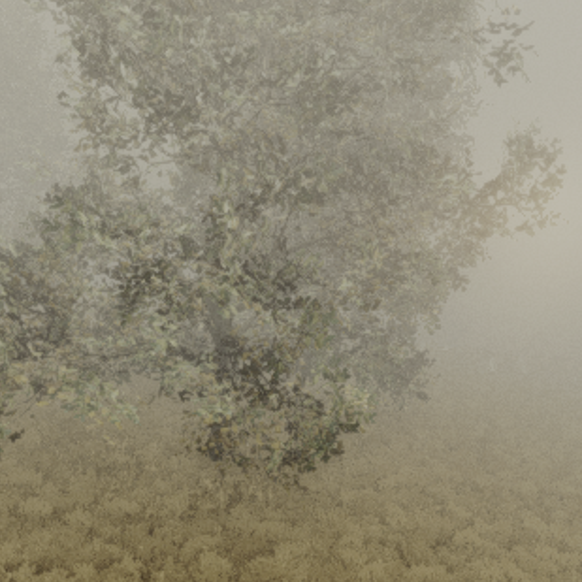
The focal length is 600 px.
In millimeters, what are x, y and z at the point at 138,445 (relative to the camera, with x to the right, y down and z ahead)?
(-3656, 3845, 15505)

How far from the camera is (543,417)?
2631cm

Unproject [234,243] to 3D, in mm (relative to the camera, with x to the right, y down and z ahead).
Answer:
(-875, -779, 10315)

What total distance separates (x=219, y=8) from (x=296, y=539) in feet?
35.0

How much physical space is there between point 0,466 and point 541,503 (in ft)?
44.4

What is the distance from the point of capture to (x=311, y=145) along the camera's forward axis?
11.6m

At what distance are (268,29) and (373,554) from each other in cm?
1130

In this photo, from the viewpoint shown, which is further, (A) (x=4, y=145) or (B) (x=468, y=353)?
(B) (x=468, y=353)

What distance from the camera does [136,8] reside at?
31.4 feet

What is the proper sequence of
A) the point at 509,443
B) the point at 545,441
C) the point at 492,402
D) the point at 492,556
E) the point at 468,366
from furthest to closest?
the point at 468,366 > the point at 492,402 > the point at 545,441 > the point at 509,443 > the point at 492,556

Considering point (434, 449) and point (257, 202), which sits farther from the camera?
point (434, 449)

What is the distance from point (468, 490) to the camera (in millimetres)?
15575

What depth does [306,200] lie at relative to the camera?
10.6m

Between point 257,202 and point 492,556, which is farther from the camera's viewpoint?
point 492,556

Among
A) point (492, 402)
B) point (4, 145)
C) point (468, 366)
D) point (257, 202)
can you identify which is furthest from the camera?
point (468, 366)

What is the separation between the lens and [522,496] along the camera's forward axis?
15714 millimetres

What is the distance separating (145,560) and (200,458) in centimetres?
486

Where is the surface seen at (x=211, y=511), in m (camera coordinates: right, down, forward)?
(-1.54, 4.55, 12.68)

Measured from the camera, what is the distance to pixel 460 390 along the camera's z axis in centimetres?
3237
